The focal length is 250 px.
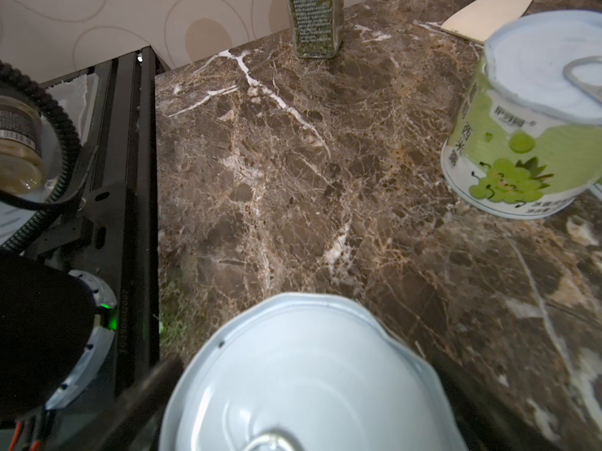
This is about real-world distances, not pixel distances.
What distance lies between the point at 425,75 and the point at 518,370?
202mm

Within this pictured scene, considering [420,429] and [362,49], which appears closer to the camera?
[420,429]

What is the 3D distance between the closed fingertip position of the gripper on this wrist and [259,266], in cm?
6.8

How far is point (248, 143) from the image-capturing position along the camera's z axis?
20.4cm

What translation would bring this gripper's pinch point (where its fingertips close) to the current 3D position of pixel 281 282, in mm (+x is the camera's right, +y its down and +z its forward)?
(-11, -19, 51)

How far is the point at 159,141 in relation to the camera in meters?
0.223

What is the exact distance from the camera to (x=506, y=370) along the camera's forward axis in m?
0.110

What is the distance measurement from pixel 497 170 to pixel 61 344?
0.217 meters

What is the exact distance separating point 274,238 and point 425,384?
111 mm

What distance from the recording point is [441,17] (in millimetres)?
246

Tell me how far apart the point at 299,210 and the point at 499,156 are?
0.358 ft

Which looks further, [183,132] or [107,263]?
[183,132]

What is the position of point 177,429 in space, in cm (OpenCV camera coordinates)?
(-3.2, 5.0, 6.7)

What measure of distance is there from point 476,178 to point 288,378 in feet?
0.445

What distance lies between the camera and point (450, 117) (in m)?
0.183

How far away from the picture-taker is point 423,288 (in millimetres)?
131

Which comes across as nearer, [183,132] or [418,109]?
[418,109]

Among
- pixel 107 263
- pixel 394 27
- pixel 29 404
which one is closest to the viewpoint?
pixel 29 404

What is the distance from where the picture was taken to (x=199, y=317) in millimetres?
144

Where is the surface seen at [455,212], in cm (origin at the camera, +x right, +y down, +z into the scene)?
(9.1, -0.7, 14.8)

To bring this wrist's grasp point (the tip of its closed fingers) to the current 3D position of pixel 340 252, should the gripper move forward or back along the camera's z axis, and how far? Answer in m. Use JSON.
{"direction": "forward", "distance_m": 0.053}

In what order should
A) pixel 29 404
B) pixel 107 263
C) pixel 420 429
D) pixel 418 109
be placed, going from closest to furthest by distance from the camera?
pixel 420 429 < pixel 29 404 < pixel 107 263 < pixel 418 109

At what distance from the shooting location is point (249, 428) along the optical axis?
0.065m

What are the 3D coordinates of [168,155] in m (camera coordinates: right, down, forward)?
(-0.110, -0.055, 0.213)

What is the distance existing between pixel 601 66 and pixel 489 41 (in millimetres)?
44

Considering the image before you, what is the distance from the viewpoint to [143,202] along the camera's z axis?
0.624 ft

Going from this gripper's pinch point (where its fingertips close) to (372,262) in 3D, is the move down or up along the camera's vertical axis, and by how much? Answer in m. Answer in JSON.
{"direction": "up", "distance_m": 0.030}
